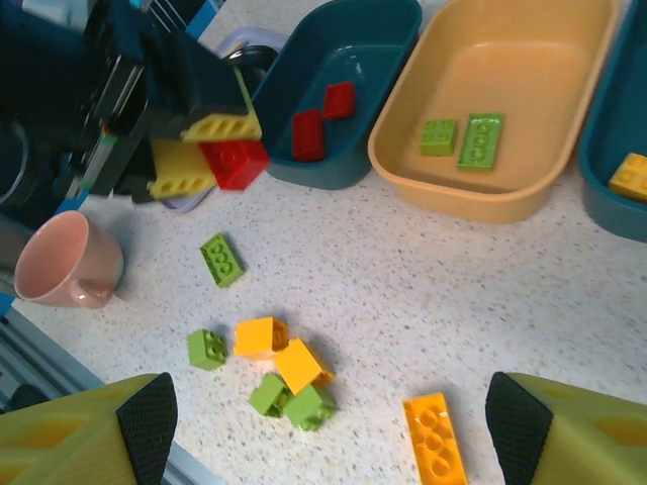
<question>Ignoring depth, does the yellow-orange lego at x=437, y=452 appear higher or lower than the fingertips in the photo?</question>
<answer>lower</answer>
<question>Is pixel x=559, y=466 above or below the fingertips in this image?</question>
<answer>below</answer>
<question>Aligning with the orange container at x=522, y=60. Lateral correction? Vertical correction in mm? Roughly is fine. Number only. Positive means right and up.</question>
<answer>(+206, +66)</answer>
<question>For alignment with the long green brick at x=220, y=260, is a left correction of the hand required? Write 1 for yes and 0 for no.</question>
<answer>1</answer>
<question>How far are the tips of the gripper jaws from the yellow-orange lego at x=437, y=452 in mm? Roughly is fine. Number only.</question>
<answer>227</answer>
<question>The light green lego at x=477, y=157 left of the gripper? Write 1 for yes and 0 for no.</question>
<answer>0</answer>
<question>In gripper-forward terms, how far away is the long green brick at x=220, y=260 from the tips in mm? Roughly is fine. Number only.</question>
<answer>328</answer>
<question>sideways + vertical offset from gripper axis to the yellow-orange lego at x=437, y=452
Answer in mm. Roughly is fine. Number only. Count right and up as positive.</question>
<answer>(+77, -179)</answer>
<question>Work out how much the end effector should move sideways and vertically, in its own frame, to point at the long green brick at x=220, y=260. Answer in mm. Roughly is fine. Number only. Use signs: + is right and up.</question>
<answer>(-121, -141)</answer>
